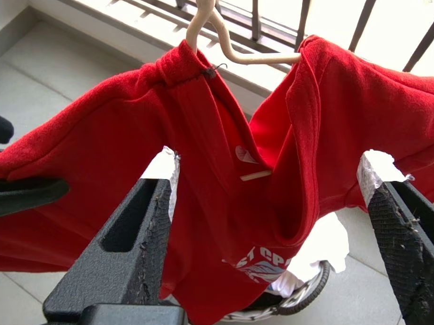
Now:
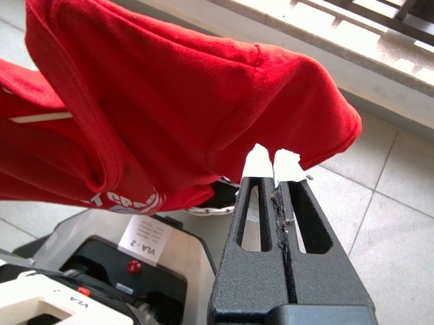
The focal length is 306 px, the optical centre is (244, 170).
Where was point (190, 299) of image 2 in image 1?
out of view
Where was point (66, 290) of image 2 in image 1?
out of view
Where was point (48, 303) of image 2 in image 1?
out of view
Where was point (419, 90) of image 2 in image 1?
out of view
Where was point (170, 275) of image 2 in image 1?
out of view
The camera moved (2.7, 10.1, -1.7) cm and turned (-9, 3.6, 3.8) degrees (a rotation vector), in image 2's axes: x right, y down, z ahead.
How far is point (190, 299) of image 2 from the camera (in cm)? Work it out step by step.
In image 1: out of view, so can't triangulate
Estimated depth ≈ 66.5 cm
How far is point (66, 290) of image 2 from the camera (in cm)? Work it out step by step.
In image 1: out of view, so can't triangulate
Estimated depth ≈ 46.3 cm
